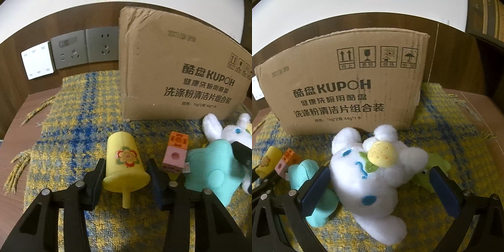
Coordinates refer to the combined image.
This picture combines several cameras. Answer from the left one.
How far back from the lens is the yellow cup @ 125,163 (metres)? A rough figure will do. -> It's roughly 0.09 metres from the lens.
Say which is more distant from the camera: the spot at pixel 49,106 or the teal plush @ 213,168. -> It's the spot at pixel 49,106.
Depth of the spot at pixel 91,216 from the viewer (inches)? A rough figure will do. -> Looks like 4 inches.
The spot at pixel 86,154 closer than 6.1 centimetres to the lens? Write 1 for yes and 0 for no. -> 0
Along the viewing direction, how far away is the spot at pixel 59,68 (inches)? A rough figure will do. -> Close to 9 inches.
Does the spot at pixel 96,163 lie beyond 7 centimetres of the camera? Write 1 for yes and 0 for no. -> 1
